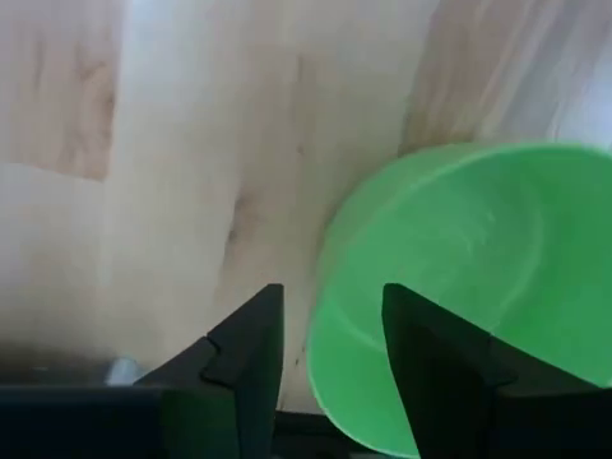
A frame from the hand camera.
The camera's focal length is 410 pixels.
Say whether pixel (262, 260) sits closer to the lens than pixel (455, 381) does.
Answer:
No.
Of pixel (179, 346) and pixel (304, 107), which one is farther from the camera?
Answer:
Pixel (179, 346).
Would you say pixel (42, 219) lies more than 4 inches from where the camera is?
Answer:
Yes.
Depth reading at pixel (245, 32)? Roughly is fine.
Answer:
5 inches.
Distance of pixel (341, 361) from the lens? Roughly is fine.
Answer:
6 inches.
